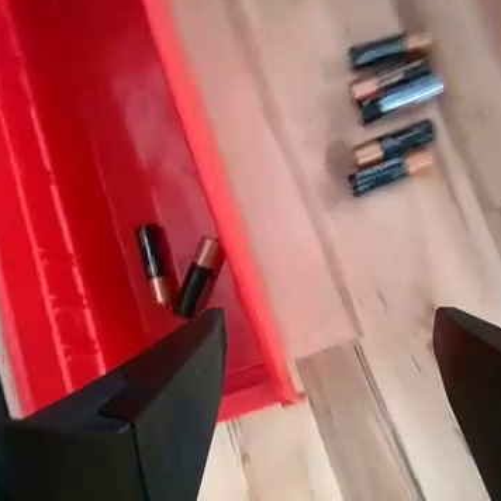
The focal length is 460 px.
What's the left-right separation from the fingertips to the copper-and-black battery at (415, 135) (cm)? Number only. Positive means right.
5.8

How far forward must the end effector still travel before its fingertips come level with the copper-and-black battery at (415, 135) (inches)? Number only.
6.8

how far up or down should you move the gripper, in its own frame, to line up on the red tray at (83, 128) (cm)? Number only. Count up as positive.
2.4

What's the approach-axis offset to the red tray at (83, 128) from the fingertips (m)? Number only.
0.207

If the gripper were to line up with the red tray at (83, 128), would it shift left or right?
left

